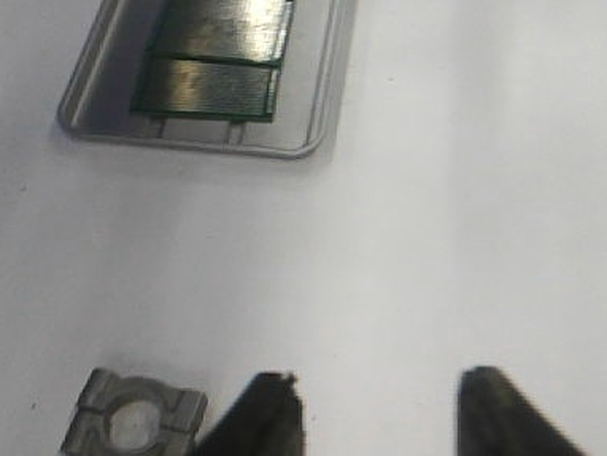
The depth of the surface at <398, 421> is 0.34 m.
Seen from the camera, the surface at <119, 383> lies at a depth of 0.35 m.
In this image, the depth of the surface at <358, 434> is roughly 0.34 m.
The surface at <110, 304> appears at a camera distance of 0.38 m.
The estimated distance from the surface at <110, 304> to the surface at <59, 118> is 0.12 m.
Between the surface at <383, 282> and the surface at <59, 118>, the more distant from the lens is the surface at <59, 118>.
The image puts the surface at <494, 113> at a depth of 0.43 m.
